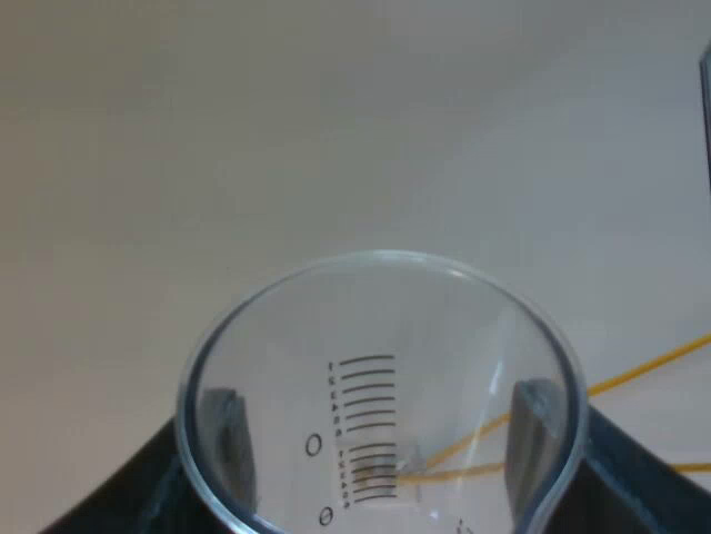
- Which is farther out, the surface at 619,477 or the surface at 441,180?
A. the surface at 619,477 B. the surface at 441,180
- B.
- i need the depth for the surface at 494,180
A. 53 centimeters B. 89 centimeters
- B.
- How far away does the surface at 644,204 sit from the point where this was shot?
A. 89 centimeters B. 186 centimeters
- A.
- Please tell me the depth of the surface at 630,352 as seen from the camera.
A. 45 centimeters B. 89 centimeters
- B.
